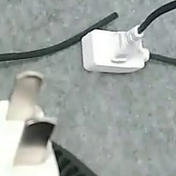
Operator: Quick one: depth of the point at (x=156, y=53)?
Robot: 0.378 metres
Operator: How far from the camera would you say the point at (x=31, y=145) is?
Robot: 0.103 metres
Operator: Report the depth value at the white two-prong plug near (x=16, y=149).
Robot: 0.108 metres
Operator: Find the distance between the point at (x=170, y=66) and the camera.
Robot: 0.381 metres
Operator: Estimate how far from the lens the point at (x=18, y=154) is.
Robot: 0.104 metres
Operator: How far is the point at (x=93, y=21) from where the picture was taken?
Robot: 0.357 metres
Operator: What distance separates the white two-prong plug near (x=16, y=149) from the point at (x=156, y=53)?
Robot: 0.286 metres
Operator: Distance between the point at (x=175, y=15) and the point at (x=170, y=66) please
Robot: 0.055 metres
